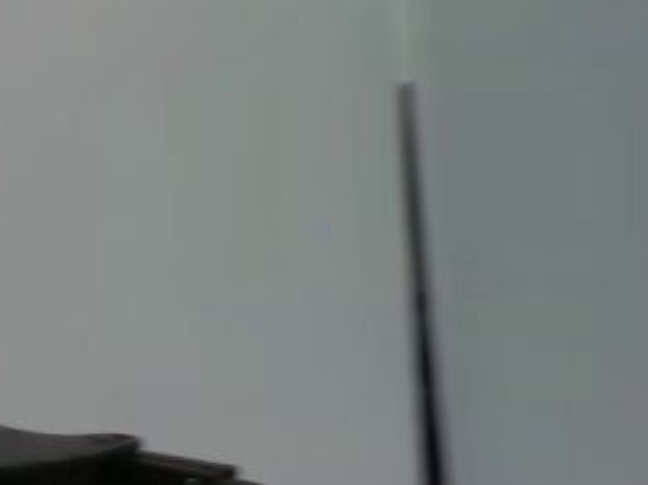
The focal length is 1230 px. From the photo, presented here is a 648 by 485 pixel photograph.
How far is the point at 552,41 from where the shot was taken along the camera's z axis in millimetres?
838

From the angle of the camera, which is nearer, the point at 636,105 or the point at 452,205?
the point at 636,105

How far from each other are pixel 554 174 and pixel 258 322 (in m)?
0.244

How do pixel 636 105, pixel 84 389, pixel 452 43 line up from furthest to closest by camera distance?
pixel 452 43 > pixel 84 389 > pixel 636 105

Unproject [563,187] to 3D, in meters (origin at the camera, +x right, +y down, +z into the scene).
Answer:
(0.163, -0.038, 0.841)

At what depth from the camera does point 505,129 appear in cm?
89.3

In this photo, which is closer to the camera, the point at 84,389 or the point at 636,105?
the point at 636,105

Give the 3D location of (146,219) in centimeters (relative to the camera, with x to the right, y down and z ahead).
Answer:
(-12.6, -1.6, 87.7)

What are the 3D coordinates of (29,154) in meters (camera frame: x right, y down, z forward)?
(-0.198, -0.059, 0.836)

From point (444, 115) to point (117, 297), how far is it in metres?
0.291

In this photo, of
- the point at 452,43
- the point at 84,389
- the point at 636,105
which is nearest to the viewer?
the point at 636,105

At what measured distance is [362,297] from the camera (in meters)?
0.965

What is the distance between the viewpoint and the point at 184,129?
2.930 feet

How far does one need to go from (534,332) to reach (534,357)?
0.058 ft

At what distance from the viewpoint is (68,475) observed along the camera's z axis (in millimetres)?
359

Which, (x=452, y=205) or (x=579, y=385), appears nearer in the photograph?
(x=579, y=385)

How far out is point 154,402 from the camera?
87.8cm

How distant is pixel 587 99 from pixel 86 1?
349 millimetres

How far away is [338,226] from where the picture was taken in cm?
95.6

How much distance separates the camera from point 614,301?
0.804m

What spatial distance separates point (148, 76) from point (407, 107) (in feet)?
0.731

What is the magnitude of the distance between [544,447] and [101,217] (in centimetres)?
35.2

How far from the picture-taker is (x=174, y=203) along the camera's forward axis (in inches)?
34.95
